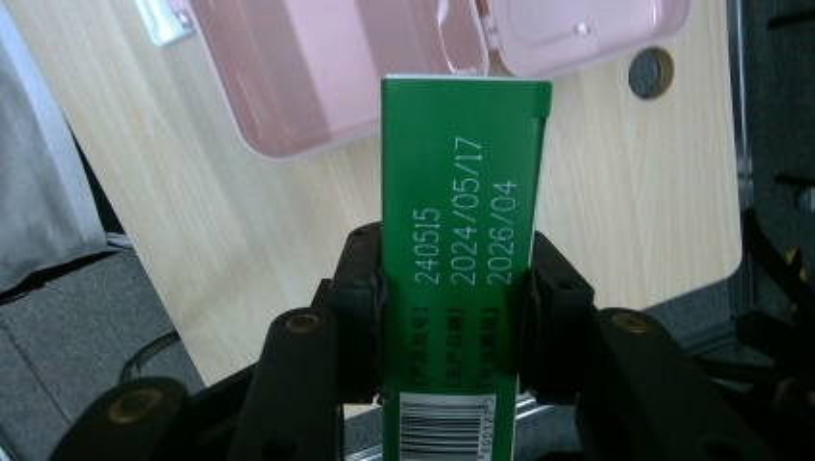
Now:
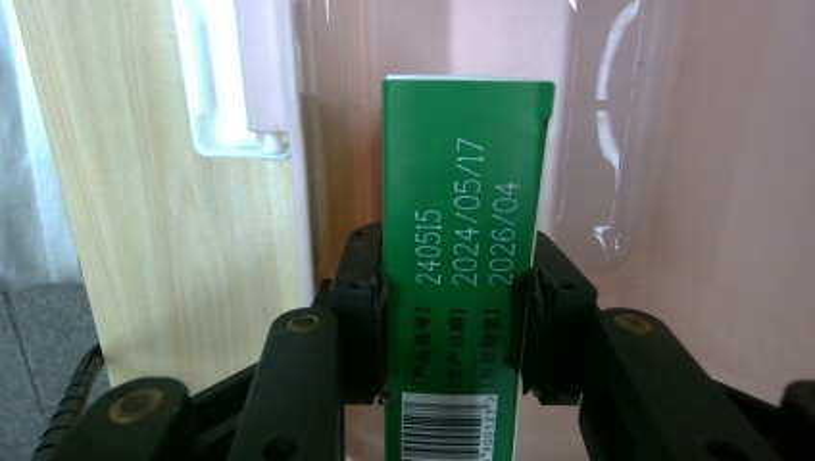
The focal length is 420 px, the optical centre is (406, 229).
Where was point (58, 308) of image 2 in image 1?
[76, 356]
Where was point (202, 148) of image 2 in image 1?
[158, 43]
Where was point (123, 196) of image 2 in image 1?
[120, 139]
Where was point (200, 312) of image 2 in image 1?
[188, 202]
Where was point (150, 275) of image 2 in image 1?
[150, 187]
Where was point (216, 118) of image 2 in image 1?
[159, 26]
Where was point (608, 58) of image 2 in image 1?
out of view
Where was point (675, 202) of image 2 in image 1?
[447, 48]
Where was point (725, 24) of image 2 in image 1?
out of view
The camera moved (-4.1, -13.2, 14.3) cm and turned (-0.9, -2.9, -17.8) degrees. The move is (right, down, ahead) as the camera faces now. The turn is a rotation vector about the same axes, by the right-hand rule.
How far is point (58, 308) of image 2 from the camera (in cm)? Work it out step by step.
Match in image 1: (76, 356)
Lens distortion: small
Corrected for the turn = (76, 356) rotated by (0.9, 2.9, 17.8) degrees = (89, 245)
Disparity in y = 245 - 308 = -63 px
Pixels from centre = 245 - 229 = 16 px
Depth = (focal length * move down - pixels from centre * move ahead) / disparity = (420 * (-13.2) - 16 * 14.3) / (-63) = (-5544 - 228.8) / (-63) = -5772.8 / (-63) = 91.6 cm
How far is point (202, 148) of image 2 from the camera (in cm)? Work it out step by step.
Match in image 1: (158, 43)
Lens distortion: small
Corrected for the turn = (158, 43) rotated by (0.9, 2.9, 17.8) degrees = (251, -23)
Disparity in y = -23 - 148 = -171 px
Pixels from centre = -23 - 229 = -252 px
Depth = (focal length * move down - pixels from centre * move ahead) / disparity = (420 * (-13.2) - (-252) * 14.3) / (-171) = (-5544 - (-3603.6)) / (-171) = -1940.4 / (-171) = 11.3 cm
